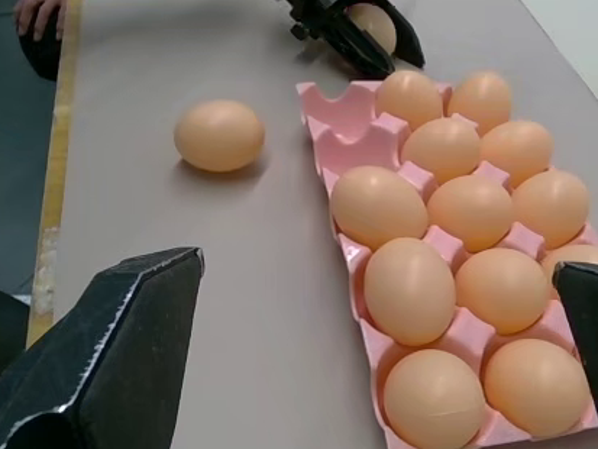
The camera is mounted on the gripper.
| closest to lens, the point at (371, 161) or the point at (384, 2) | The point at (371, 161). |
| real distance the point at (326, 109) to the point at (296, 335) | 154 mm. |
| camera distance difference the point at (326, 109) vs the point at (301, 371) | 102 mm. |
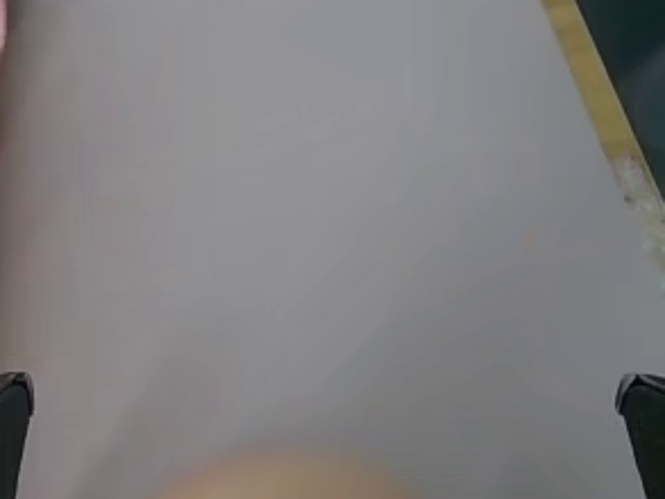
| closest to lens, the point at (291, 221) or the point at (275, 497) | The point at (275, 497). |
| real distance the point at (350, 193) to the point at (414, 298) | 29 mm. |
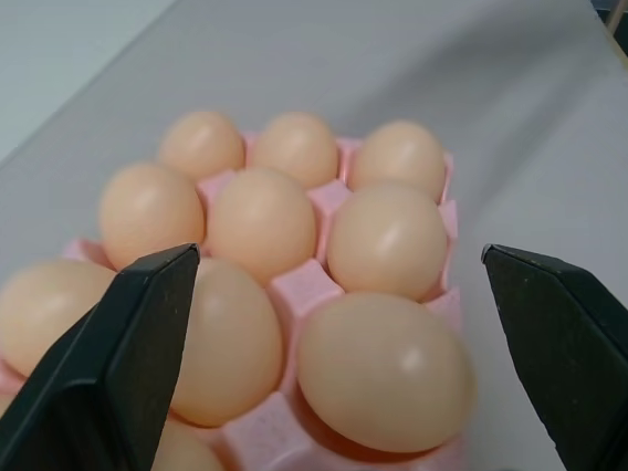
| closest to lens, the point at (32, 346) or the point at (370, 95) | The point at (32, 346). |
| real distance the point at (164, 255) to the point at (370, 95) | 218 mm. |
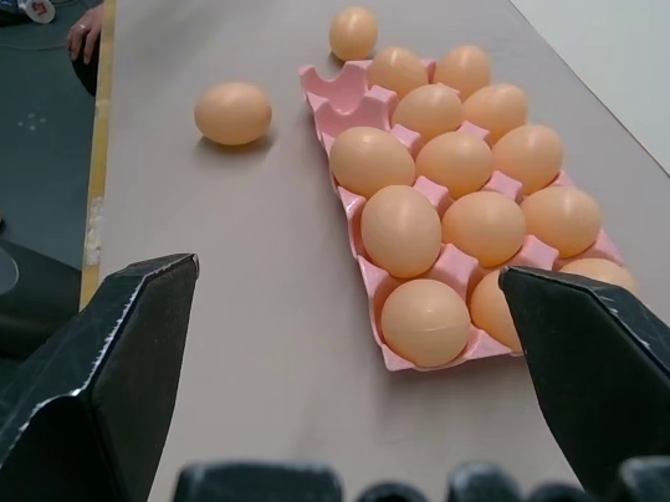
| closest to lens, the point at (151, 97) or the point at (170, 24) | The point at (151, 97). |
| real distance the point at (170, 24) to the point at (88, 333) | 419 mm. |
